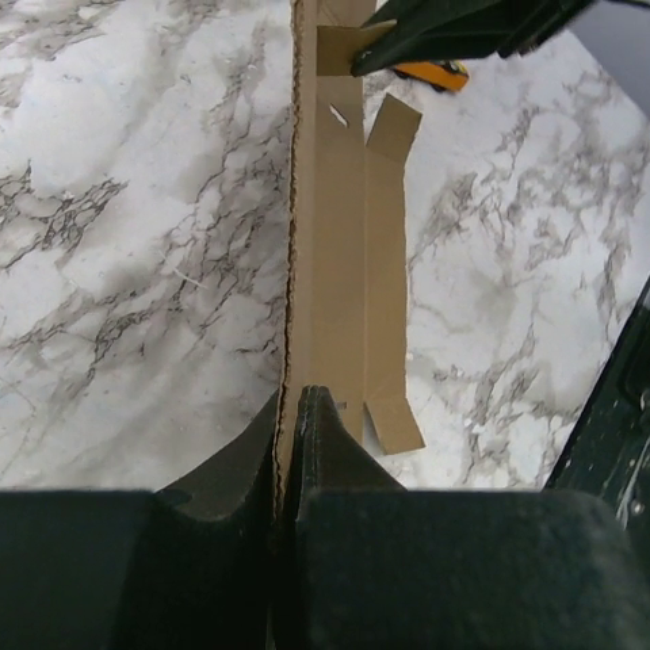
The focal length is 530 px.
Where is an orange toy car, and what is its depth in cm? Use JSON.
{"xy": [446, 75], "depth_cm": 48.5}
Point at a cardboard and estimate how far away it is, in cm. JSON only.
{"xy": [345, 264], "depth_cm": 36.4}
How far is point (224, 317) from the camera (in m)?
0.351
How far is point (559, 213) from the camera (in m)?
0.520
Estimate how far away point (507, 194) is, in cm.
49.6
